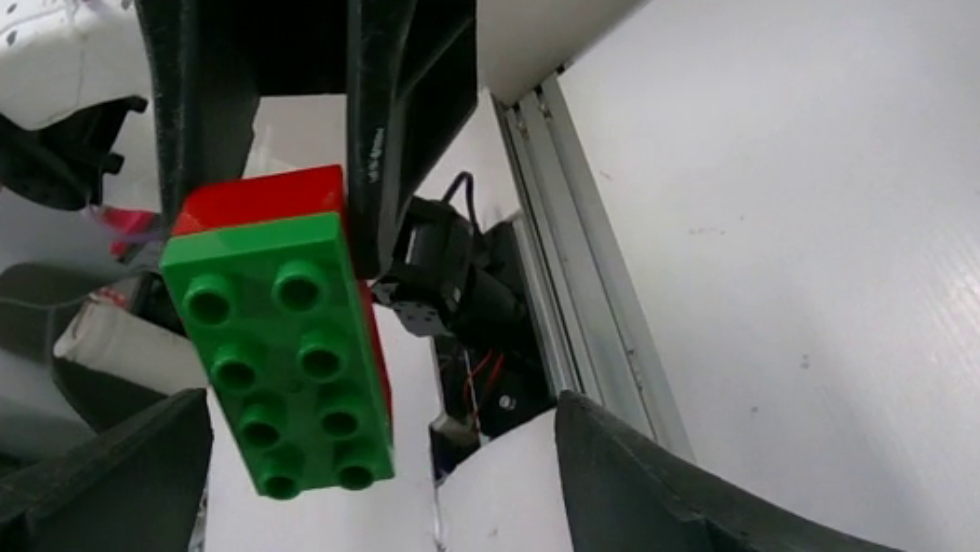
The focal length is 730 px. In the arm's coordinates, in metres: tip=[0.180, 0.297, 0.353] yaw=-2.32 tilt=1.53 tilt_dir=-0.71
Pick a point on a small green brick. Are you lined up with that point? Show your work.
Small green brick: at (267, 299)
Where the gripper would land if it went straight down: (380, 405)
Error right in the picture ≈ 0.009 m (measured parallel to the ground, though from here the point appears left of the landing spot)
Error up in the picture ≈ 0.002 m
Picture right, in the arm's axes = (cos(yaw), sin(yaw)) = (cos(-2.32), sin(-2.32)) = (-0.681, -0.732)
Picture up, in the arm's axes = (-sin(yaw), cos(yaw)) = (0.732, -0.681)
Move = error right × picture right + error up × picture up = 0.009 × (-0.681, -0.732) + 0.002 × (0.732, -0.681) = (-0.005, -0.008) m
Goal = tip + move = (0.180, 0.297) + (-0.005, -0.008) = (0.175, 0.289) m
Length of the move = √((-0.005)² + (-0.008)²) = 0.009 m
Lined up (within 0.02 m)? 0.009 < 0.02, so yes
